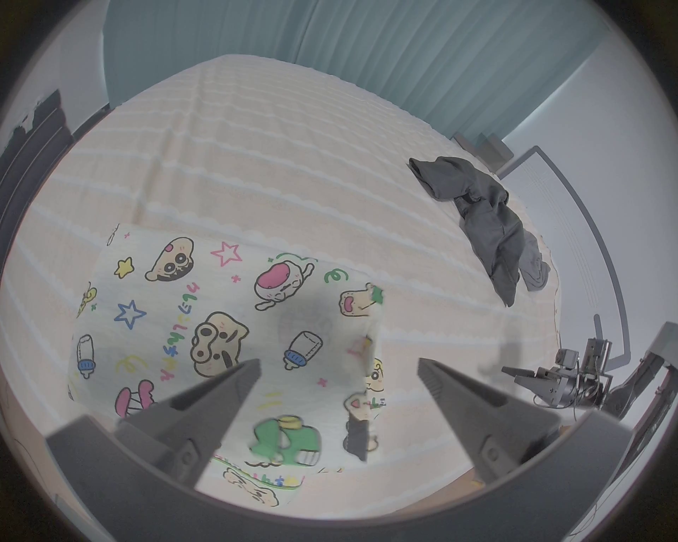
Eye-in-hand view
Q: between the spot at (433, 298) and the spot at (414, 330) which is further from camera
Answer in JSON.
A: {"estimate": "spot at (433, 298)"}
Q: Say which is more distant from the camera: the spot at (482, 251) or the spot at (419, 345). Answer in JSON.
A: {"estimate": "spot at (482, 251)"}
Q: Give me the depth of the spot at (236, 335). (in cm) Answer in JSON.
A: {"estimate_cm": 12.6}
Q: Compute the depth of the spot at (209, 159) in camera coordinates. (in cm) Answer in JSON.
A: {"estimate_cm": 21.6}
